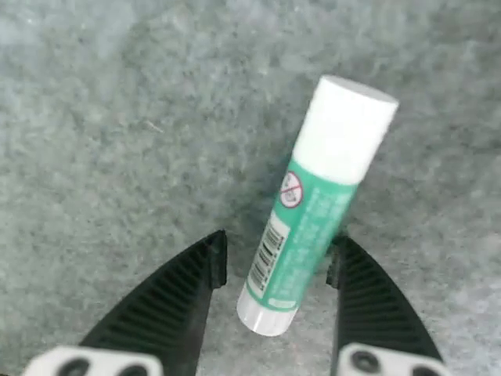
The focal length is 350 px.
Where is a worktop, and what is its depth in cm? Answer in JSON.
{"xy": [117, 117], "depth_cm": 10.5}
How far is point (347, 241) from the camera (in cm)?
11.6
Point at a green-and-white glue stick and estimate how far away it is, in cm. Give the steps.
Pixel: (321, 196)
Edges: (277, 195), (341, 221)
Size in the image = √((341 - 277)² + (221 - 195)²) = 69 px
Physical size ≈ 1.9 cm
Depth = focal length × physical size / size in the image = 350 × 1.9 / 69 = 9.6 cm
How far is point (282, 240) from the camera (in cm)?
10.0
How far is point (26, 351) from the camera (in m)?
0.158
